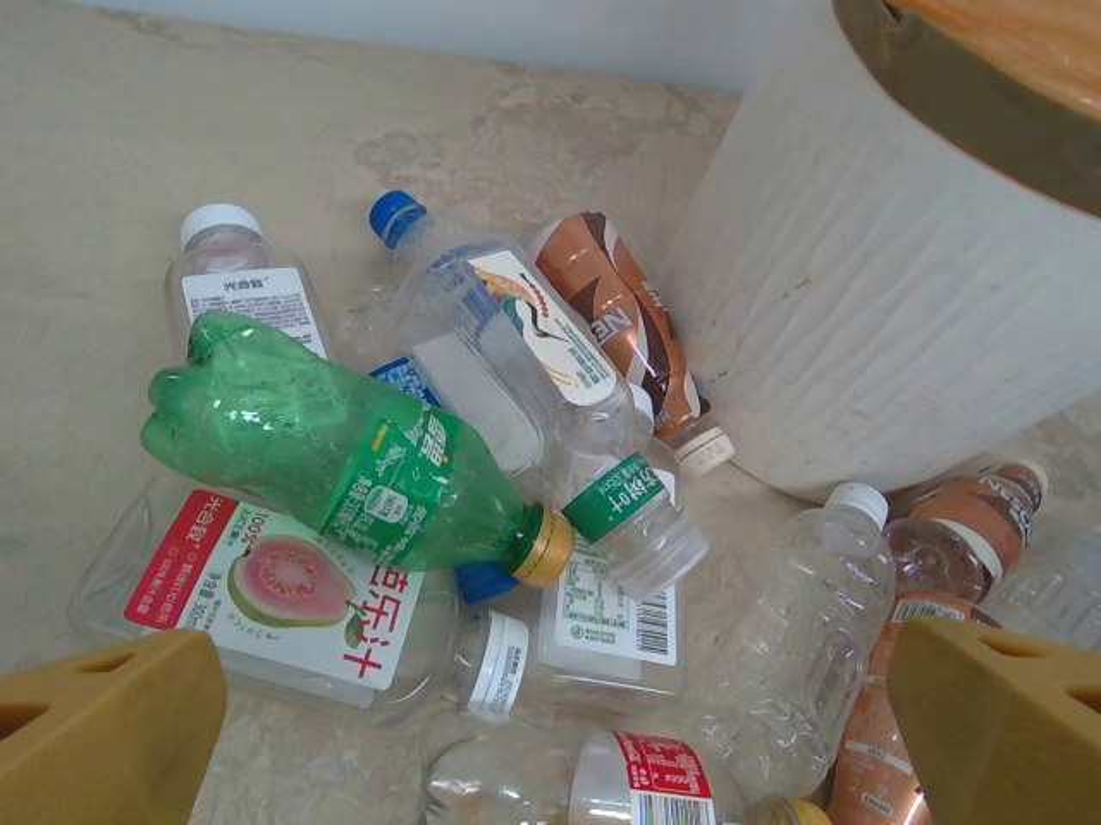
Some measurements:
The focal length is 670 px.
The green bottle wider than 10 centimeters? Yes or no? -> no
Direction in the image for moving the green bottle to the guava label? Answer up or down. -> down
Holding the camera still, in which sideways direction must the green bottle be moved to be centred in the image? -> right
